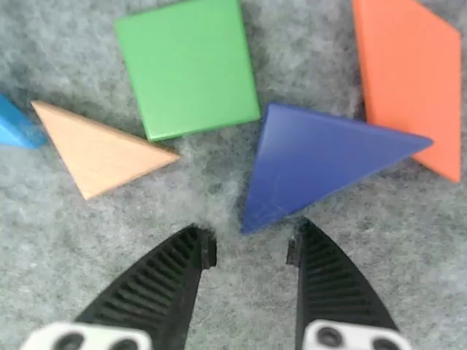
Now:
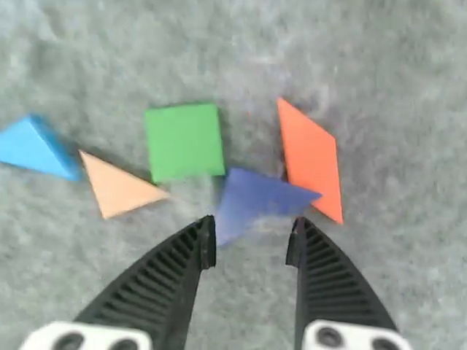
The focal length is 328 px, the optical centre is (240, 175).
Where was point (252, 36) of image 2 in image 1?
out of view
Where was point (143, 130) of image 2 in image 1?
[123, 57]
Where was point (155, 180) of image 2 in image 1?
[151, 137]
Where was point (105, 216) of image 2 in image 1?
[90, 196]
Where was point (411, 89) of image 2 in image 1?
out of view
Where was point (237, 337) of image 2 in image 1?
[295, 334]
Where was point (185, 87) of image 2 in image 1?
out of view
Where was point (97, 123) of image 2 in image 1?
[50, 53]
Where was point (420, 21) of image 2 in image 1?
out of view
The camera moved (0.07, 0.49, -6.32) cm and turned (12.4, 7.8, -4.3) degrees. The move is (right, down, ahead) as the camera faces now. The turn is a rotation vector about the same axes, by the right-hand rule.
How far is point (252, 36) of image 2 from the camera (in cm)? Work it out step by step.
Same point in image 1: out of view, so can't triangulate
Depth by eye ≈ 16.5 cm
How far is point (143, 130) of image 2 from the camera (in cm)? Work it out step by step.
Same point in image 1: (123, 57)
Lens distortion: small
Corrected for the turn = (123, 57) rotated by (-12.4, -7.8, 4.3) degrees = (85, 118)
Shift in x = 85 - 143 = -58 px
Pixels from centre = 85 - 240 = -155 px
Depth = (focal length · move right - pixels from centre · move ahead) / shift = (328 · 0.07 - (-155) · (-6.32)) / (-58) = (22.96 - 979.6) / (-58) = -956.64 / (-58) = 16.5 cm
